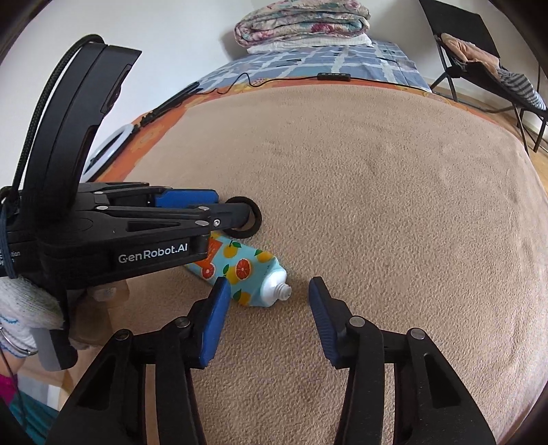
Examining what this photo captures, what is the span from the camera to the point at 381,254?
0.122 meters

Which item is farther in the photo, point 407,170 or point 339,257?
point 407,170

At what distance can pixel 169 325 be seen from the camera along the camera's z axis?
6.9cm

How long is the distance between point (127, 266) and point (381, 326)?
0.131m

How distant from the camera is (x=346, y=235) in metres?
0.136

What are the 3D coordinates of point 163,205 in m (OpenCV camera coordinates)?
(-0.080, -0.017, 0.144)

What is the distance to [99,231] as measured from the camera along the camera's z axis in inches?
2.46

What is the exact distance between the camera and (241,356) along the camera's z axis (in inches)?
4.26

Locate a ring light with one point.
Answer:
(109, 150)

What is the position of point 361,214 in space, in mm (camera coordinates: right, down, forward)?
(66, -10, 142)

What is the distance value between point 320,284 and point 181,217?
0.080 metres

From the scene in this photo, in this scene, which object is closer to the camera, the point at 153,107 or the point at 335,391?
the point at 335,391

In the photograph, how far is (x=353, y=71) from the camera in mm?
400

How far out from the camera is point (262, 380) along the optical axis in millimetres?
98

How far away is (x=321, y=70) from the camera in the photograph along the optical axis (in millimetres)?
440

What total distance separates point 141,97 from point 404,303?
3.192 ft

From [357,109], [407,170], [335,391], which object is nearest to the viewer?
[335,391]

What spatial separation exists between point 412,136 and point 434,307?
6.96 inches
